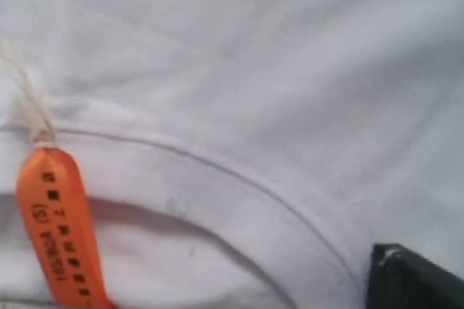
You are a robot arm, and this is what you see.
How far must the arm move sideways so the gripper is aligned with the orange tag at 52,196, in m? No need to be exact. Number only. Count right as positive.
-0.03
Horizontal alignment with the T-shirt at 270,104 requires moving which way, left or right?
right
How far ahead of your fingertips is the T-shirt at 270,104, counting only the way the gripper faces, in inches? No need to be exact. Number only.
1
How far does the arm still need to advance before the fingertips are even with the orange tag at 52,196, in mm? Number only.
10
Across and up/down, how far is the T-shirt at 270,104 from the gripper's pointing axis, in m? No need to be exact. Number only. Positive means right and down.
(0.03, -0.04)
